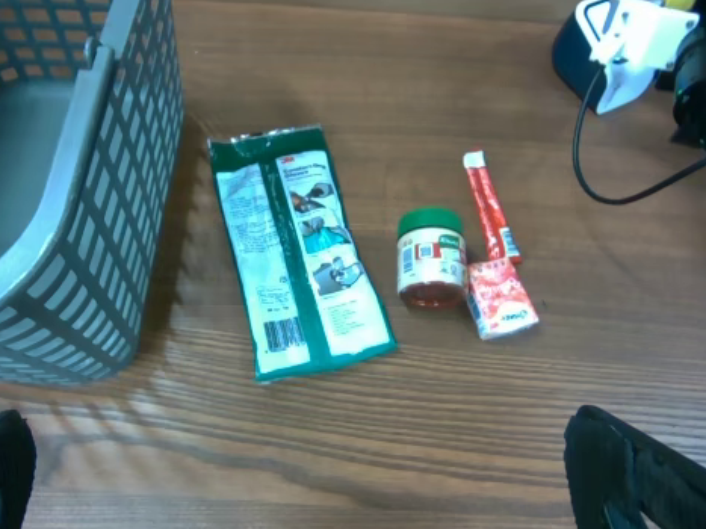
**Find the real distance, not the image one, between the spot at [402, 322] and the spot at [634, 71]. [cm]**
42.6

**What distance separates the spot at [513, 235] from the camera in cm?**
56.7

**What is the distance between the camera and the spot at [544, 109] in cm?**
65.9

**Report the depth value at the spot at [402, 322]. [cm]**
50.5

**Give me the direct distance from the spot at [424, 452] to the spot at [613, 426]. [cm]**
39.5

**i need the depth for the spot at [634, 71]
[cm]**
61.8

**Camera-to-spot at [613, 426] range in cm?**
8.4

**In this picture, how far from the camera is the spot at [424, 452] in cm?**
45.2

